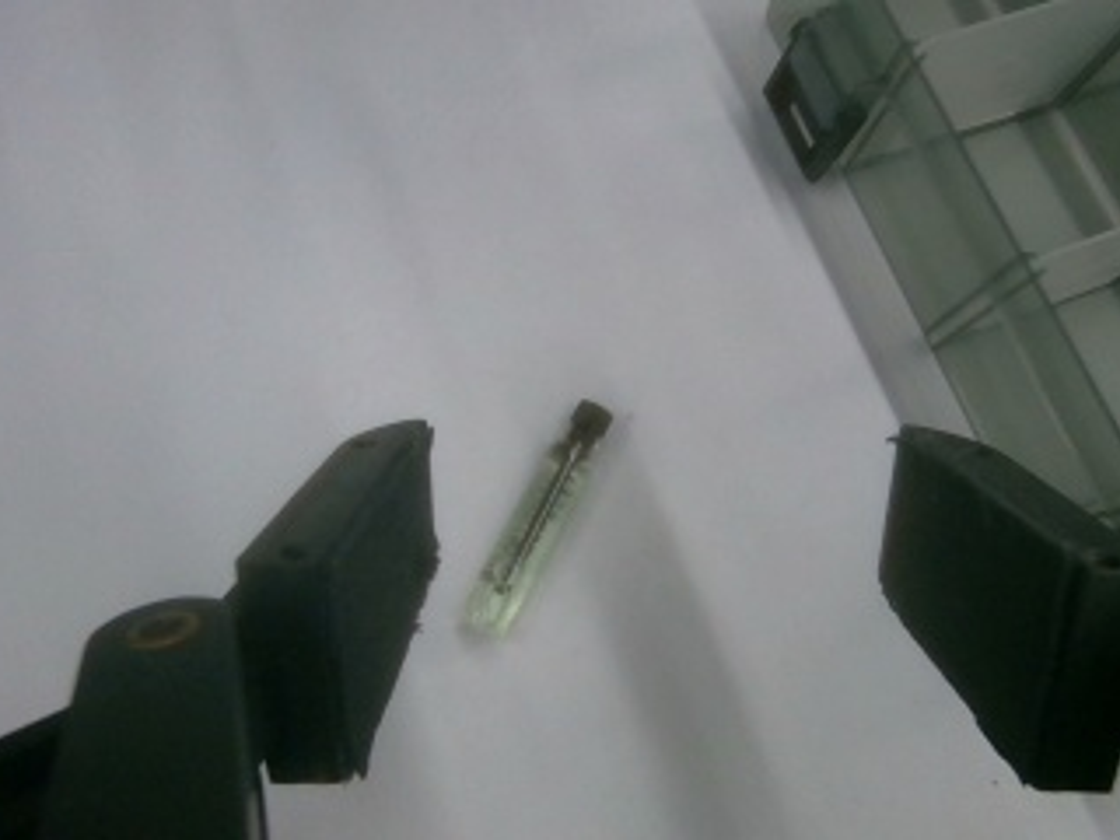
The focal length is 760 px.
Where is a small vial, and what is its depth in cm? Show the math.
Position in the image: (547, 502)
Endpoints: (482, 632), (596, 403)
Span in the image = √((596 - 482)² + (632 - 403)²) = 256 px
Physical span ≈ 5.3 cm
Depth = focal length · physical span / span in the image = 760 · 5.3 / 256 = 15.7 cm
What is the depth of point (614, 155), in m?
0.185
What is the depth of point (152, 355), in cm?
16.5
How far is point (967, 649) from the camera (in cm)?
8.1
